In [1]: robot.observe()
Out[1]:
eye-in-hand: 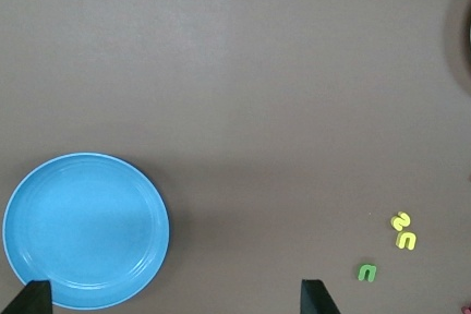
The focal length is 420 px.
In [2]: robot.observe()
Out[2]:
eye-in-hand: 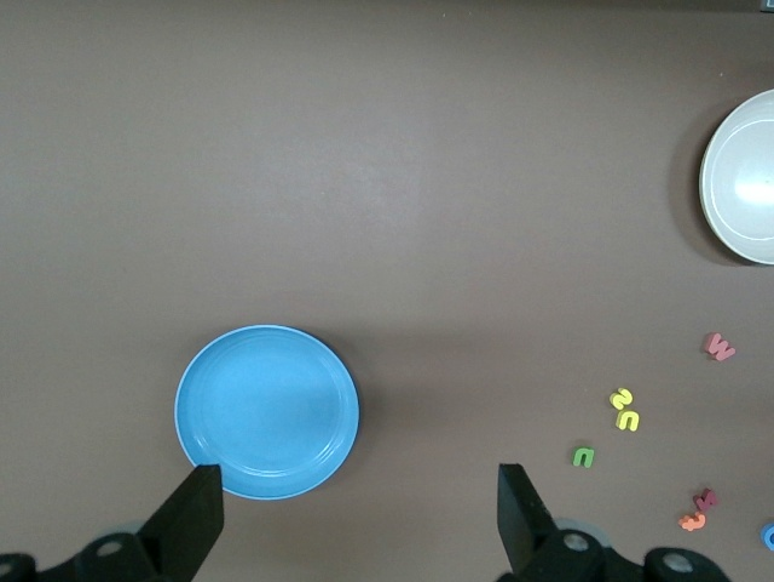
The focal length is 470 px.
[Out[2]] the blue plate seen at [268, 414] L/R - left
